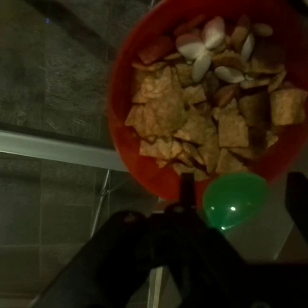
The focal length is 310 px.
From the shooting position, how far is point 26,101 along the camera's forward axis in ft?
3.034

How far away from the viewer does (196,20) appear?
0.171 m

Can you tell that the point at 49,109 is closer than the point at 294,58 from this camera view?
No

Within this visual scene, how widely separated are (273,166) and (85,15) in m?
0.811

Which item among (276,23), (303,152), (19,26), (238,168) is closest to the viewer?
(276,23)

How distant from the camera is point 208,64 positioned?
18.2cm

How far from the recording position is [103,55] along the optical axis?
2.986 ft

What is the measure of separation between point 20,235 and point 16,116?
15.87 inches

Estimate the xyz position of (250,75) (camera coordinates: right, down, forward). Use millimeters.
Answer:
(59, -48, 187)

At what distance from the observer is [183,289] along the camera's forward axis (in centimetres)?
10.8

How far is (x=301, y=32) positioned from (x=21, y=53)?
33.63 inches

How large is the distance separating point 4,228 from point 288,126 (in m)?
1.066

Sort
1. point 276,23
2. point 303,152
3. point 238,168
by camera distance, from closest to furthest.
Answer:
point 276,23
point 238,168
point 303,152

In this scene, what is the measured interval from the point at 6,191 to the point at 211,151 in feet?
3.157

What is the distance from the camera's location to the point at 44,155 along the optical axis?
0.724ft

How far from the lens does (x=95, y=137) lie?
0.999 m

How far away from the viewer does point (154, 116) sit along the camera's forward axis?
0.576 feet

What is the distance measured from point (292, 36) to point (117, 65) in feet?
0.316

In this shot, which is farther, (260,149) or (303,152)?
(303,152)

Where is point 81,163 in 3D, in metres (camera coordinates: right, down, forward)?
(-0.050, 0.007, 0.229)

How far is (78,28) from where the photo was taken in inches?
34.43

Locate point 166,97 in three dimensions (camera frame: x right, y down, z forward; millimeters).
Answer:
(7, -31, 172)

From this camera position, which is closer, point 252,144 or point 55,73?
point 252,144
